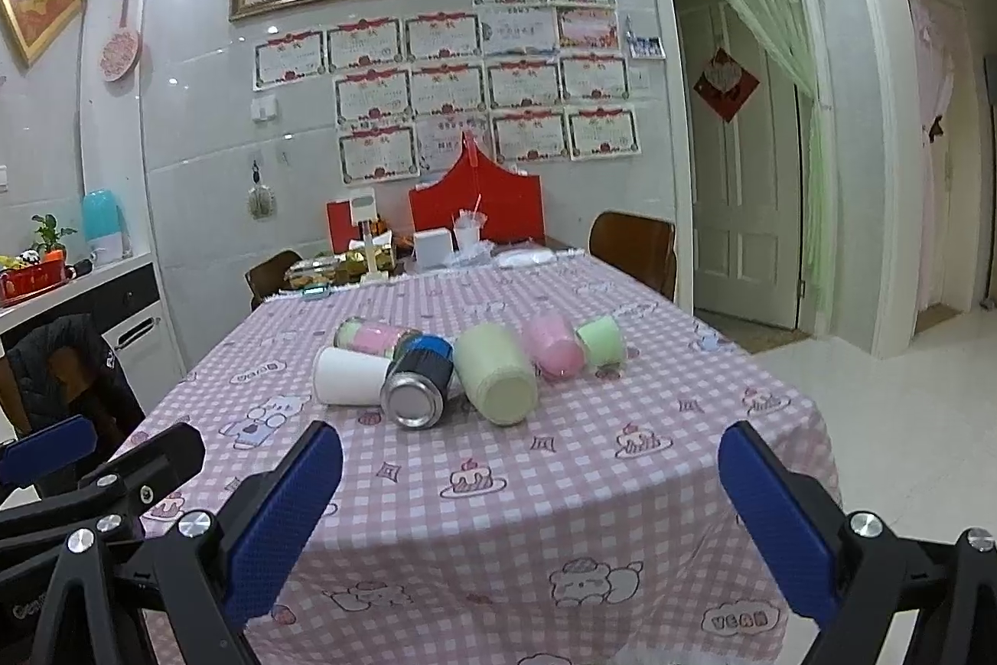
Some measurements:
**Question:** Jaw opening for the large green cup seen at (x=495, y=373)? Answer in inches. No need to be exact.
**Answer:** 3 inches

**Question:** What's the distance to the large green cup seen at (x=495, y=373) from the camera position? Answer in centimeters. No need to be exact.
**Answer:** 44 centimeters

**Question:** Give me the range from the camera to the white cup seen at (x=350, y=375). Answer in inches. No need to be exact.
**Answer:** 19 inches

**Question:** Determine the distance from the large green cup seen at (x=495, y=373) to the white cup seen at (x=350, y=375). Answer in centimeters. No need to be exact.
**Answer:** 17 centimeters

